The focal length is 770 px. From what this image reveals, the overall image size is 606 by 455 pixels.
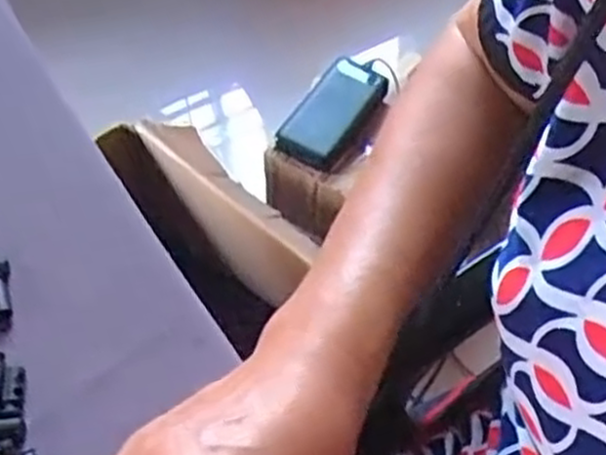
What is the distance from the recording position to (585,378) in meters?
0.226

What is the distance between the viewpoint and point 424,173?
36.8cm

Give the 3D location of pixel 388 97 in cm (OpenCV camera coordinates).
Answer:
(11.2, -16.3, 99.3)

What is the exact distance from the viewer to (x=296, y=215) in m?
1.055

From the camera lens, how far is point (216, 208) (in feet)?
2.995

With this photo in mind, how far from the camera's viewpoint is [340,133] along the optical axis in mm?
930

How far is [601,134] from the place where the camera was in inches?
9.32

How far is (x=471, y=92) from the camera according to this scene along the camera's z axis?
0.375 metres

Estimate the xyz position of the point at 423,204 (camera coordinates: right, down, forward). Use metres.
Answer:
(0.057, -0.011, 0.361)

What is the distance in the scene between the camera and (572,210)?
0.245 m

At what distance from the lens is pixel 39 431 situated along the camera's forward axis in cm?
36.7

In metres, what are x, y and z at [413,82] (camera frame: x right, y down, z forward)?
(0.057, -0.073, 0.398)
